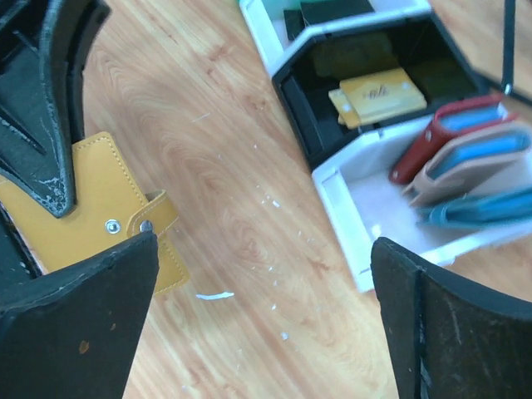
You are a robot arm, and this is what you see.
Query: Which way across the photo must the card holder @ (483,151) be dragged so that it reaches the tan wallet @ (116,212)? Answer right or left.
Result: left
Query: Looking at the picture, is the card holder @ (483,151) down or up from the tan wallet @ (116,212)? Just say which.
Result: up
